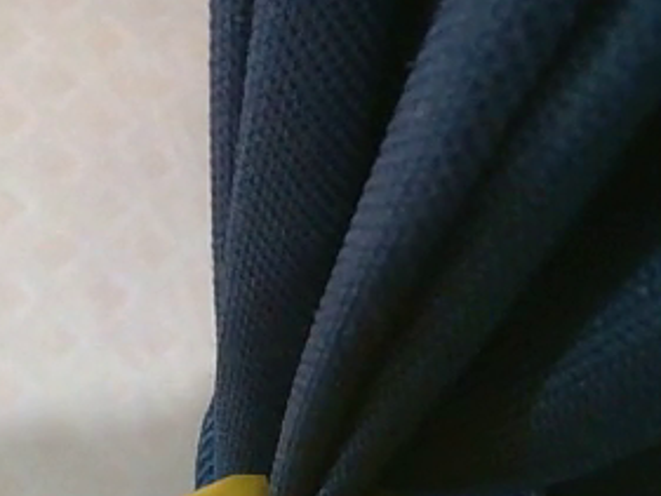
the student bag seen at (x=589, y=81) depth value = 5.2 centimeters
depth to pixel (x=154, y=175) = 70.8 centimeters
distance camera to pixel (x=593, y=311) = 6.3 centimeters
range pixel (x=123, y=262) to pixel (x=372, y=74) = 64.8 centimeters
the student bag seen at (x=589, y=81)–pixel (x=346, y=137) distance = 1.8 centimeters
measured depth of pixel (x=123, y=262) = 68.9 centimeters
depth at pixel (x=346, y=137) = 6.4 centimeters
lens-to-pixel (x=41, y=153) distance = 68.2 centimeters
